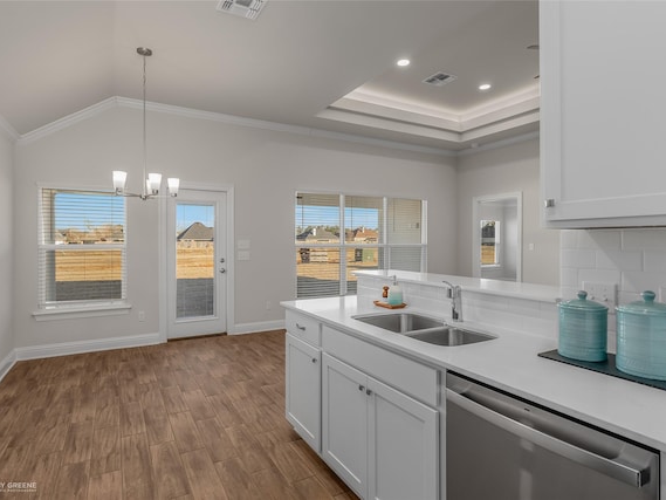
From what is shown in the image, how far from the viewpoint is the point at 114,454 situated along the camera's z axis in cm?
235

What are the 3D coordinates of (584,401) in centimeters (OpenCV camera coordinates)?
(68, 41, 104)

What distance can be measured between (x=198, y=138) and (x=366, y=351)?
4.33 meters

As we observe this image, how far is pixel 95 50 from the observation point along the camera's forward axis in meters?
3.28

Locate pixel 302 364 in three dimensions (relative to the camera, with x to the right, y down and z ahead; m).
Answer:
(-0.19, 0.72, 2.37)

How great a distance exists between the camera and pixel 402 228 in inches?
278

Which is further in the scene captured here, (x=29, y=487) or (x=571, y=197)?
(x=29, y=487)

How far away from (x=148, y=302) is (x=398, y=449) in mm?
4132

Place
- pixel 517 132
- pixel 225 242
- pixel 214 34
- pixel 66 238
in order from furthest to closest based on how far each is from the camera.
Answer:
pixel 517 132 > pixel 225 242 > pixel 66 238 > pixel 214 34

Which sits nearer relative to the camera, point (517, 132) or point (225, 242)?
point (225, 242)

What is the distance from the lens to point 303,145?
19.3ft

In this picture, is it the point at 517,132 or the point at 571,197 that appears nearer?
the point at 571,197

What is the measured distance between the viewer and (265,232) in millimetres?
5545

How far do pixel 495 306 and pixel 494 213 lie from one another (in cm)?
688

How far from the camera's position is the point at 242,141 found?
5.40 m

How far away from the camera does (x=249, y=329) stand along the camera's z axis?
5.39 meters

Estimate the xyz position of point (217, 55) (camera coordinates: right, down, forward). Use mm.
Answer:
(-1083, -1811, 3518)

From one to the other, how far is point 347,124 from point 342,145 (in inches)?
23.1

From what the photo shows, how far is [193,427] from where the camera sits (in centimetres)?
270

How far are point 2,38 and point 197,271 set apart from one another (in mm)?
3157

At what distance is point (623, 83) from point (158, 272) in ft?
16.0

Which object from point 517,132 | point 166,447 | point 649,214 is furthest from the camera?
point 517,132

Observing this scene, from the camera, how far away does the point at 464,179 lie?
7.51m
